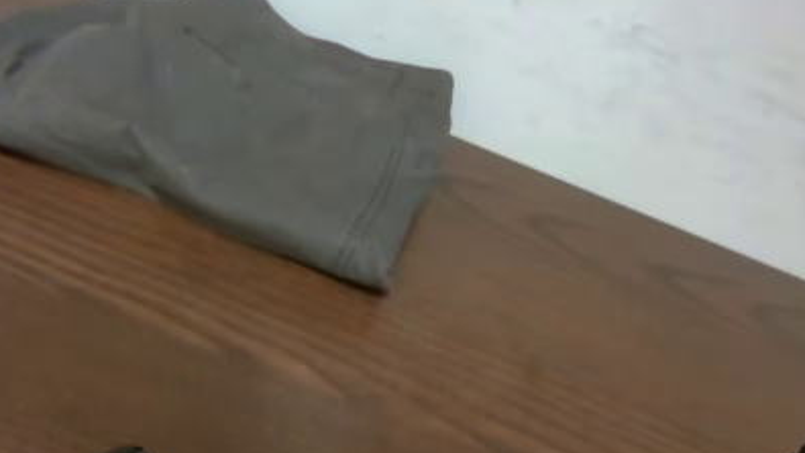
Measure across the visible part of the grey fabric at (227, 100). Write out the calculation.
Real size ≈ 28.4 cm
Edges: (8, 16), (432, 180)
Apparent size = √((432 − 8)² + (180 − 16)²) = 455 px
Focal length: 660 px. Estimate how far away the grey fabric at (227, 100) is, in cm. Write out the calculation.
Depth = focal length × real size / apparent size = 660 × 28.4 / 455 = 41.2 cm
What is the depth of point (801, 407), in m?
0.456
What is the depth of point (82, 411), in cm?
25.9
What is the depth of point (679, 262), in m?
0.568
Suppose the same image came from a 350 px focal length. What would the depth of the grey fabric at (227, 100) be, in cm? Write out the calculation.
Depth = focal length × real size / apparent size = 350 × 28.4 / 455 = 21.8 cm
